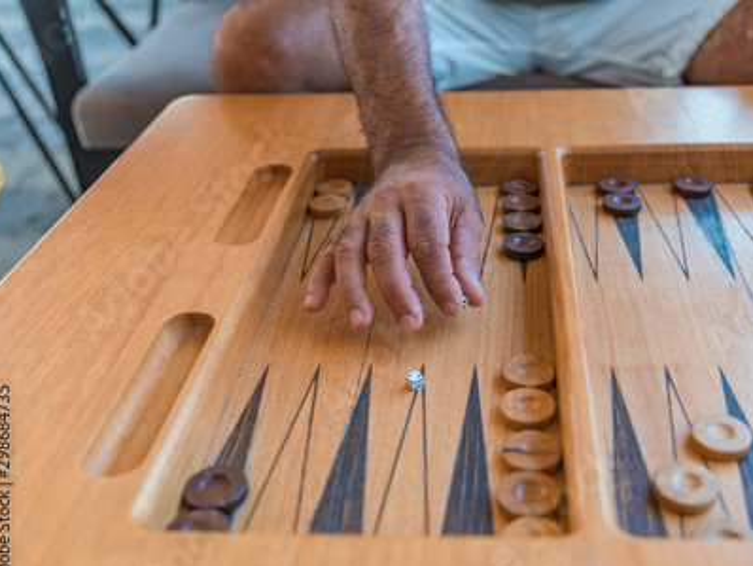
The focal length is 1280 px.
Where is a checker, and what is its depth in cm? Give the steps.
Location: (216, 489)
Edge pixels: (182, 495), (246, 483)
Span in pixels = sqrt((246 - 182)^2 + (495 - 483)^2) = 65 px
Physical span ≈ 3.2 cm
Depth = focal length * physical span / span in pixels = 1280 * 3.2 / 65 = 63.0 cm
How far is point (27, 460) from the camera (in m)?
0.623
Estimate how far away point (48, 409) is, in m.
0.655
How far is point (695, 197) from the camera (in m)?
0.888
